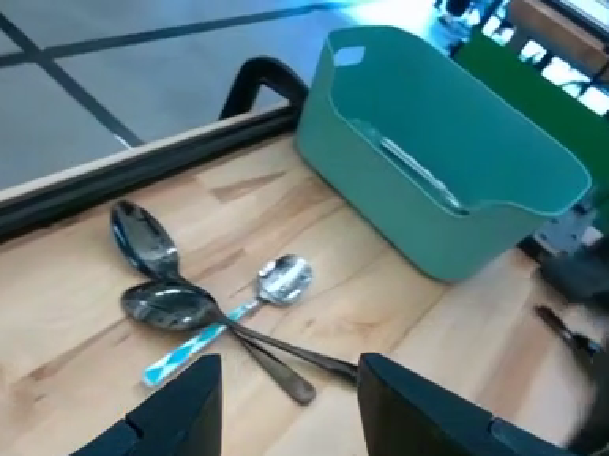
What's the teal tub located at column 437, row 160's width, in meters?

Roughly 0.24 meters.

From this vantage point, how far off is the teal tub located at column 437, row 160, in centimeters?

The teal tub located at column 437, row 160 sits about 61 centimeters away.

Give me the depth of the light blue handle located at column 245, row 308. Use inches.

It's about 16 inches away.

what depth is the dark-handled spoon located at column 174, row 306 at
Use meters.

0.36 meters from the camera.

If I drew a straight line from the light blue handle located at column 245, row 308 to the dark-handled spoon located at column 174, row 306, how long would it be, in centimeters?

It comes to 6 centimeters.

